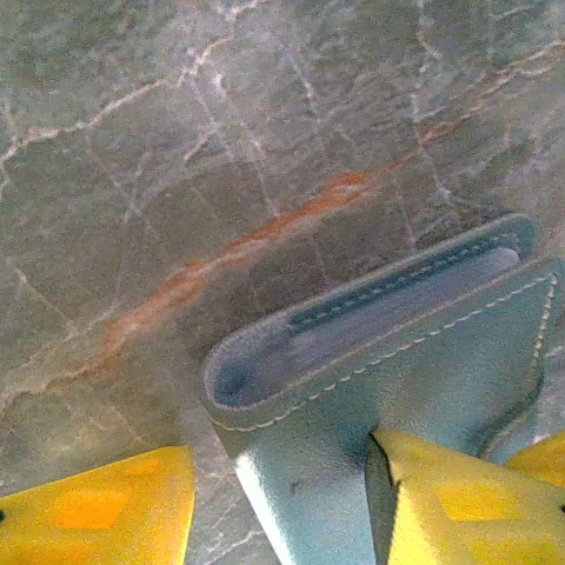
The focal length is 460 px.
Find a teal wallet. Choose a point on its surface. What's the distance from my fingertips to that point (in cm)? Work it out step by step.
Where the fingertips would meet: at (277, 455), depth ≈ 9.4 cm
Teal wallet: at (425, 347), depth ≈ 8.2 cm
Ahead = object depth − fingertip depth = 8.2 − 9.4 = -1.2 cm
Right of the fingertips ≈ 2.6 cm
Down from the fingertips ≈ -2.3 cm
Straight-line distance = √(ahead² + right² + down²) = √((-1.2)² + 2.6² + (-2.3)²) = 3.7 cm
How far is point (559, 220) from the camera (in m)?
0.107
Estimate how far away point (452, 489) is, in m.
0.070
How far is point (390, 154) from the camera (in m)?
0.080
